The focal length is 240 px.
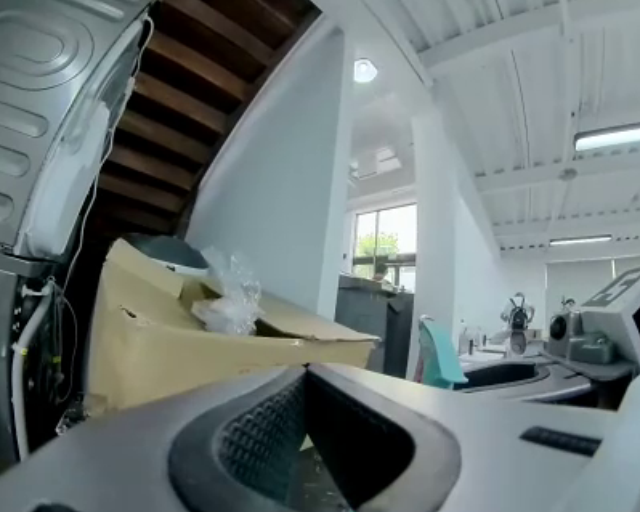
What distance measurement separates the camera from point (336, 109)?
3.280 ft

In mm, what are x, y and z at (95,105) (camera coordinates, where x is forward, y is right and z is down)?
(426, -596, -409)

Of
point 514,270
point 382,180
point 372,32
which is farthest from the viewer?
point 514,270

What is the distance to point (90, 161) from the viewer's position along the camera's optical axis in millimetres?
486

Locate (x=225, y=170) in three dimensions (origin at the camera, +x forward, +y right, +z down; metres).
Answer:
(1.783, -0.752, -0.685)

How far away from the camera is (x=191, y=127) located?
4.740 ft

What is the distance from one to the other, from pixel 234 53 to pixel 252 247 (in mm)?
1218

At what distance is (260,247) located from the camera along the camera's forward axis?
1.13m

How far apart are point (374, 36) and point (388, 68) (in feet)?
0.84

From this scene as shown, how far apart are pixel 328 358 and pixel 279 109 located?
1.50 metres

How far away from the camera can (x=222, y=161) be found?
1921 millimetres

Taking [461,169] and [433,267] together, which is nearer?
[433,267]

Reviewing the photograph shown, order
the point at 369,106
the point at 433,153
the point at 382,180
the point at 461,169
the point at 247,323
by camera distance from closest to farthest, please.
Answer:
the point at 247,323, the point at 433,153, the point at 369,106, the point at 461,169, the point at 382,180

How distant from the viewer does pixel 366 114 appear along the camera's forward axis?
2.21 metres

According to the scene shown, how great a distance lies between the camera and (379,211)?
3.46 m

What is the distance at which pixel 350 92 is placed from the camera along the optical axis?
3.468 feet

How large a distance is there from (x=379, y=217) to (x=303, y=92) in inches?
95.19

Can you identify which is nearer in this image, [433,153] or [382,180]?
[433,153]

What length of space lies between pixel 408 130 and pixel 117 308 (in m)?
2.80

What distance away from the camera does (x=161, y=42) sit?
0.93m

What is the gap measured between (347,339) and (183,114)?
166.8 centimetres

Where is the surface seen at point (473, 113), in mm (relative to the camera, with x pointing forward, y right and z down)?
(1886, 1464, -1316)
